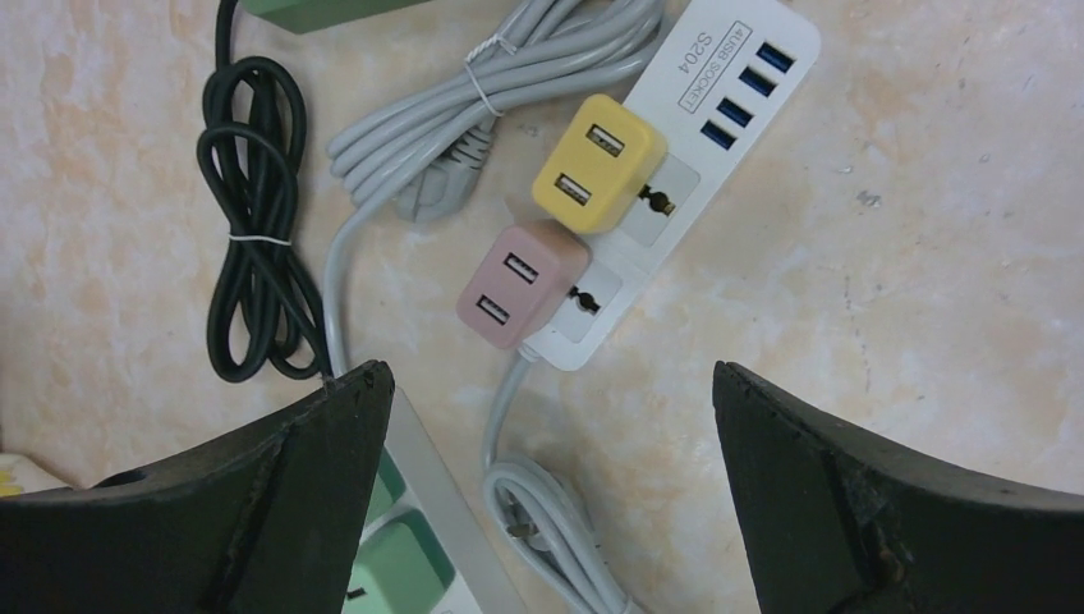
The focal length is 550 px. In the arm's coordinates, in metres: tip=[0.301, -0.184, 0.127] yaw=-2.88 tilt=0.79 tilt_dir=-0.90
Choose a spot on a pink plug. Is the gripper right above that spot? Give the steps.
Pink plug: at (532, 267)
Going straight down, the gripper lands at: (642, 314)
Error right in the picture ≈ -0.021 m
Error up in the picture ≈ 0.026 m
Picture right, in the arm's axes = (cos(yaw), sin(yaw)) = (cos(-2.88), sin(-2.88)) = (-0.966, -0.259)
Picture up, in the arm's axes = (-sin(yaw), cos(yaw)) = (0.259, -0.966)
Move = error right · picture right + error up · picture up = -0.021 · (-0.966, -0.259) + 0.026 · (0.259, -0.966) = (0.027, -0.020) m
Goal = tip + move = (0.301, -0.184) + (0.027, -0.020) = (0.328, -0.204) m
Length of the move = √(0.027² + (-0.020)²) = 0.034 m
Lined up (within 0.02 m)? 0.034 ≥ 0.02, so no
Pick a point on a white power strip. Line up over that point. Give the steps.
White power strip: at (712, 67)
Going straight down, the gripper lands at: (642, 314)
Error right in the picture ≈ 0.030 m
Error up in the picture ≈ 0.097 m
Picture right, in the arm's axes = (cos(yaw), sin(yaw)) = (cos(-2.88), sin(-2.88)) = (-0.966, -0.259)
Picture up, in the arm's axes = (-sin(yaw), cos(yaw)) = (0.259, -0.966)
Move = error right · picture right + error up · picture up = 0.030 · (-0.966, -0.259) + 0.097 · (0.259, -0.966) = (-0.004, -0.101) m
Goal = tip + move = (0.301, -0.184) + (-0.004, -0.101) = (0.297, -0.285) m
Length of the move = √((-0.004)² + (-0.101)²) = 0.101 m
Lined up before the move (within 0.02 m)? 0.101 ≥ 0.02, so no
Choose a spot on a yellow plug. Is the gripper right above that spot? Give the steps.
Yellow plug: at (603, 160)
Going straight down, the gripper lands at: (642, 314)
Error right in the picture ≈ 0.004 m
Error up in the picture ≈ 0.060 m
Picture right, in the arm's axes = (cos(yaw), sin(yaw)) = (cos(-2.88), sin(-2.88)) = (-0.966, -0.259)
Picture up, in the arm's axes = (-sin(yaw), cos(yaw)) = (0.259, -0.966)
Move = error right · picture right + error up · picture up = 0.004 · (-0.966, -0.259) + 0.060 · (0.259, -0.966) = (0.012, -0.059) m
Goal = tip + move = (0.301, -0.184) + (0.012, -0.059) = (0.313, -0.243) m
Length of the move = √(0.012² + (-0.059)²) = 0.060 m
Lined up (within 0.02 m)? 0.060 ≥ 0.02, so no
